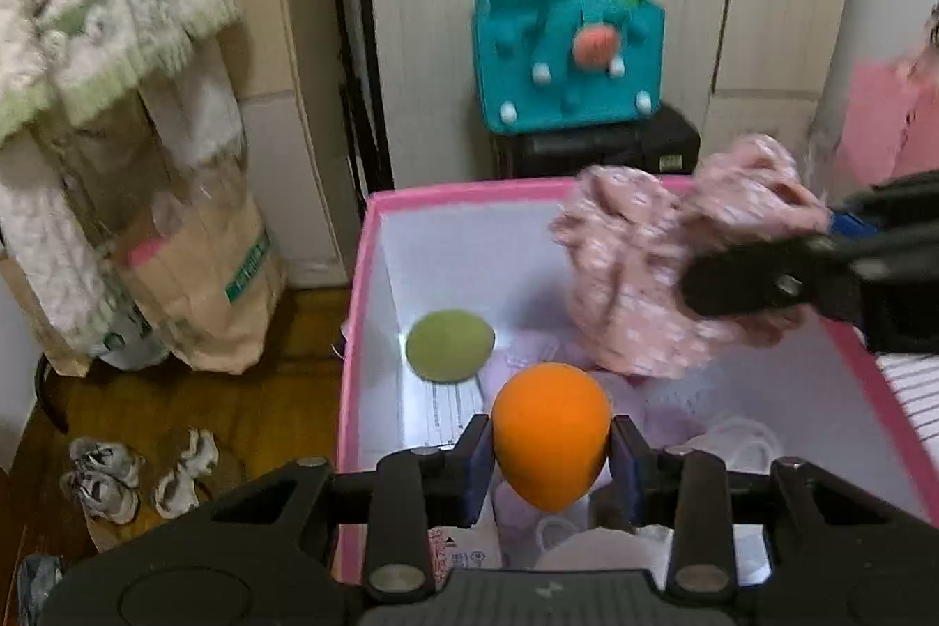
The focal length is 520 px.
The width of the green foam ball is 0.049 meters.
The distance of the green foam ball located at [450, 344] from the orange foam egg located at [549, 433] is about 0.147 meters.
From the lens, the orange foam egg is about 0.139 meters away.
